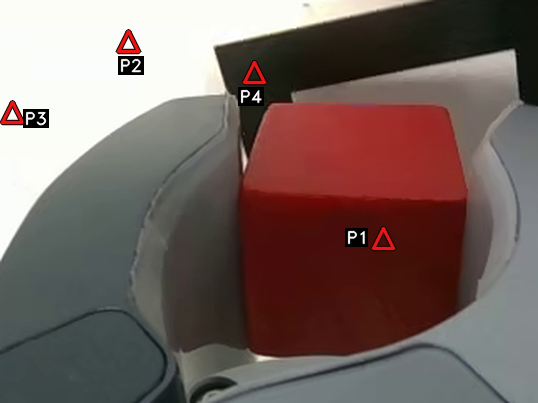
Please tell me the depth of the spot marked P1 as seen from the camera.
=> Approx. 11.5 centimetres
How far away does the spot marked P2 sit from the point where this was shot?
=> Approx. 18.4 centimetres
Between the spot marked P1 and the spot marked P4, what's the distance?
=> Approx. 8.6 centimetres
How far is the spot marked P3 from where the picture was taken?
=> Approx. 20.1 centimetres
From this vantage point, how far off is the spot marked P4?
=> Approx. 18.5 centimetres
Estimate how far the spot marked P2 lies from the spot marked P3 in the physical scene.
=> Approx. 4.8 centimetres
